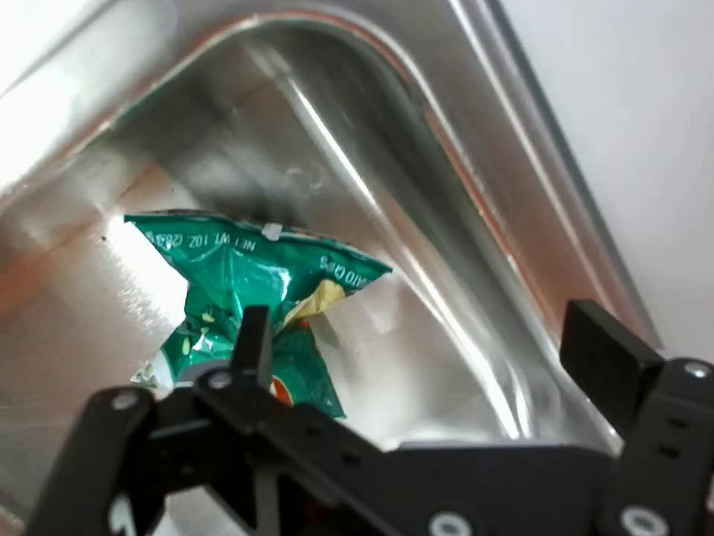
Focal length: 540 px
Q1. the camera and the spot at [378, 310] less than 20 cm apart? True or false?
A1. False.

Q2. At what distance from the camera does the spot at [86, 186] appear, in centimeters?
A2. About 27.6 cm.

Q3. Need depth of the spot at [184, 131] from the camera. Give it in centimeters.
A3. About 26.4 cm.

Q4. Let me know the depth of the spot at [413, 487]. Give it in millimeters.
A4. About 78 mm.

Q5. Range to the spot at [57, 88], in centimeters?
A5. About 16.2 cm.

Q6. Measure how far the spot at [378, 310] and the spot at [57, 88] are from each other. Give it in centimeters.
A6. About 21.1 cm.

